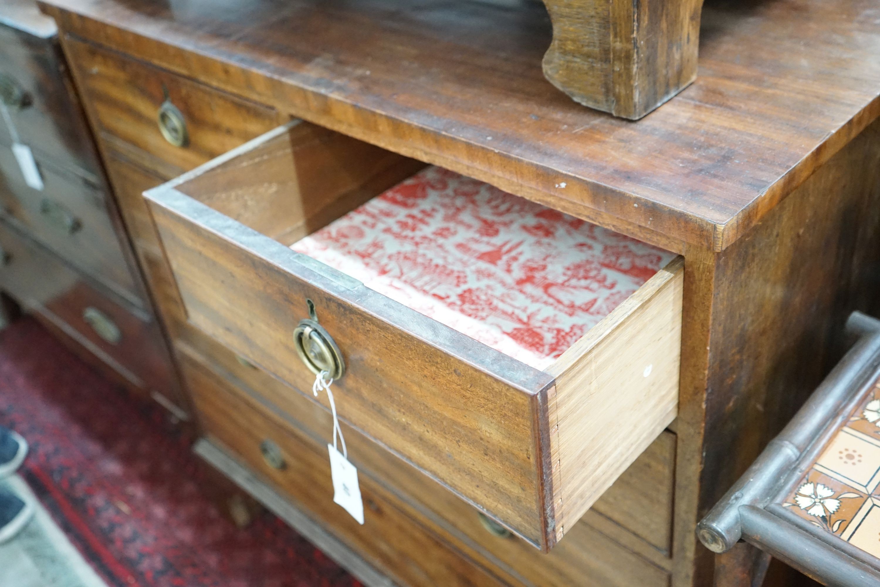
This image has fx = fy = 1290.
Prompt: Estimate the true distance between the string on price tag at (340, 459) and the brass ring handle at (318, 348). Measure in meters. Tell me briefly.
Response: 0.19 m

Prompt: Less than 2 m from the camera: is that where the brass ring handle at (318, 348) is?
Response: yes

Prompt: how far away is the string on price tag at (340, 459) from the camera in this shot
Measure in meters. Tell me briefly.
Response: Estimated at 1.26 m.

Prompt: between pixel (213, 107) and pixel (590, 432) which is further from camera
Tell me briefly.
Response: Pixel (213, 107) is farther.

